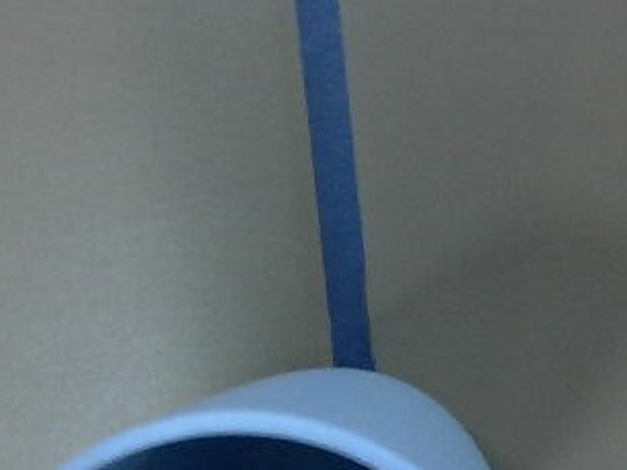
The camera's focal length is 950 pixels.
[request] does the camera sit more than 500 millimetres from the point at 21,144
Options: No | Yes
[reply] No
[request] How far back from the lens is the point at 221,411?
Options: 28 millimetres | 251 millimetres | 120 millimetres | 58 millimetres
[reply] 120 millimetres
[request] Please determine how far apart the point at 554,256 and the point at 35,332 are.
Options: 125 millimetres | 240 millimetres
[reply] 125 millimetres
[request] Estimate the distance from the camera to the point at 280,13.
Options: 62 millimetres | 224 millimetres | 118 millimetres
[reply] 224 millimetres
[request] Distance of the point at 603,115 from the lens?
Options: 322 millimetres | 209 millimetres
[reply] 209 millimetres
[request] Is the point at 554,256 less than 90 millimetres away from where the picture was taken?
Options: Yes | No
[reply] No
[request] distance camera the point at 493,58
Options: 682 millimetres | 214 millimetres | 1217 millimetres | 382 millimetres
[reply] 214 millimetres
